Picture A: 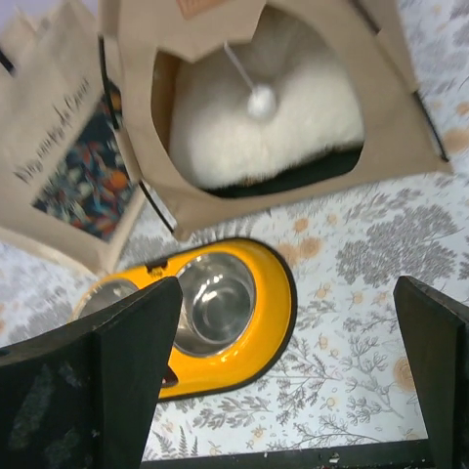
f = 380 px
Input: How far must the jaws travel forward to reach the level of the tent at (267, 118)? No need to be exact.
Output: 14 inches.
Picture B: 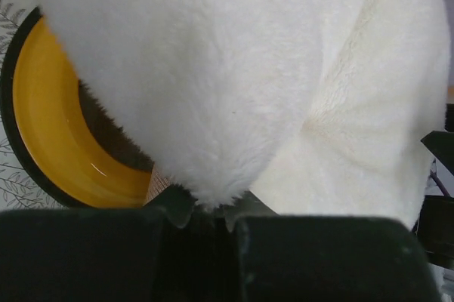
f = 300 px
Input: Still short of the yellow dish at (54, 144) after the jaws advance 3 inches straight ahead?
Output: No.
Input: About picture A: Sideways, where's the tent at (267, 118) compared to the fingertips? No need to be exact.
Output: Left 1 inch.
